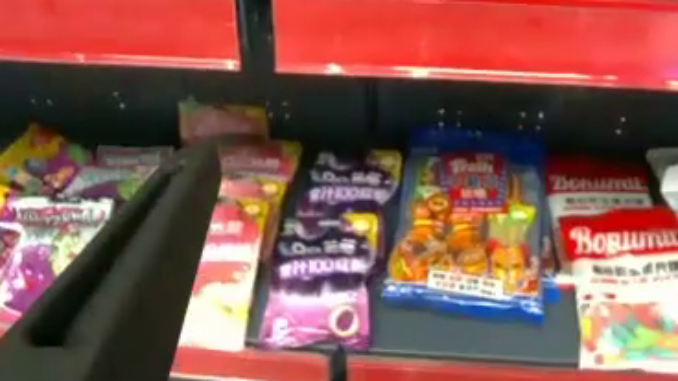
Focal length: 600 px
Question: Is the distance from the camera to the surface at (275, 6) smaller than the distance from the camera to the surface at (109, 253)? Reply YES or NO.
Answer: NO

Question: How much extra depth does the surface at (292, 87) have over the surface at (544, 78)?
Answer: About 0.461 m

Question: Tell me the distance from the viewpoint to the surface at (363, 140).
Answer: About 0.738 m

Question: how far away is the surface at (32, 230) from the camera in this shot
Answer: About 0.715 m

